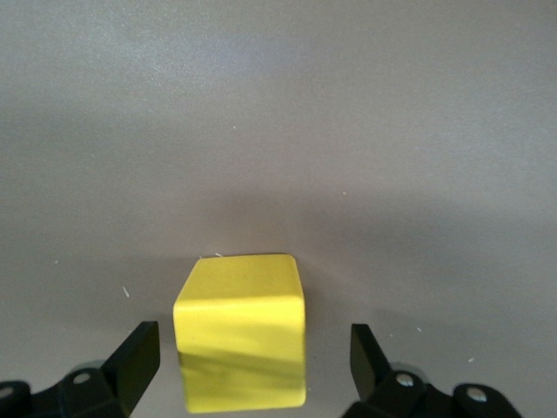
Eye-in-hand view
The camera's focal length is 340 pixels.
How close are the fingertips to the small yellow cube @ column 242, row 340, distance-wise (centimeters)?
About 4 centimeters.
